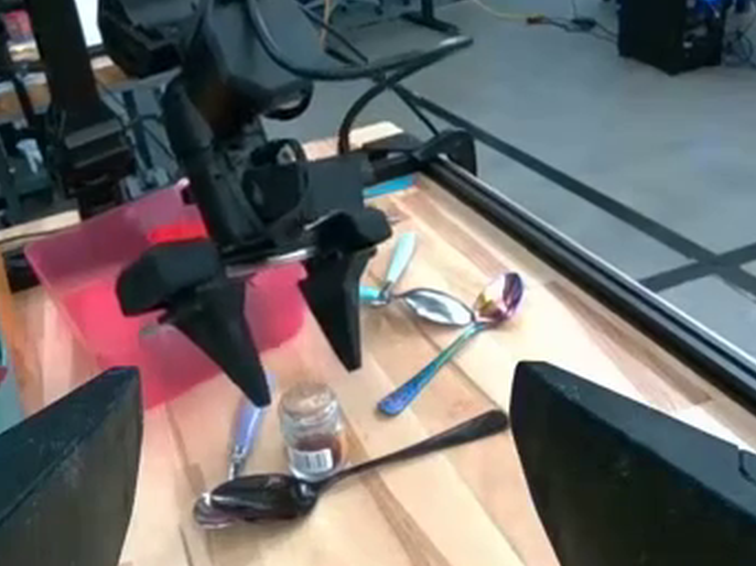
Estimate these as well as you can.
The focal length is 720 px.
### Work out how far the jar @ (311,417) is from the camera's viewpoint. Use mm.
Roughly 467 millimeters.

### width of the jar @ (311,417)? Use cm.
I'd say 3.9 centimeters.

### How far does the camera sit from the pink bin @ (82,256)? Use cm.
About 74.1 centimeters.

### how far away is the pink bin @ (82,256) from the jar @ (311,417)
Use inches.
Around 14.6 inches.

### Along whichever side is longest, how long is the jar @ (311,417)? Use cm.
Around 6.3 centimeters long.

